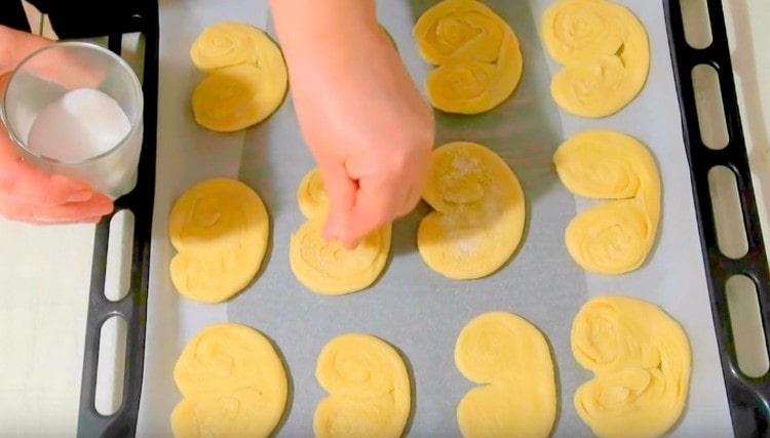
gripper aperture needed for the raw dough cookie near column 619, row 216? Approximately 5.8 cm.
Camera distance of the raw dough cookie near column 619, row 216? Somewhere near 82.3 cm.
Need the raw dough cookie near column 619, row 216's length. It comes to about 9.1 cm.
